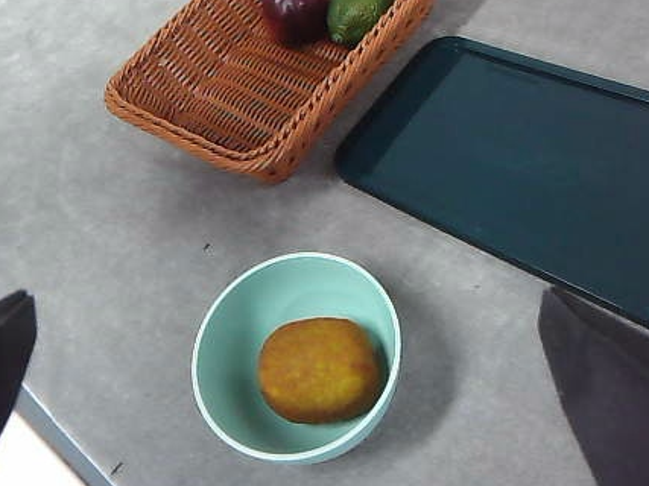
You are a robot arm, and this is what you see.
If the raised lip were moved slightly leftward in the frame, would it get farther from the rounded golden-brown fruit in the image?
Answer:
no
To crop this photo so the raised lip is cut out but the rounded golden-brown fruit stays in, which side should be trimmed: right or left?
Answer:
right
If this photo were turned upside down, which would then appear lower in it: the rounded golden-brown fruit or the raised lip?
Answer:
the raised lip
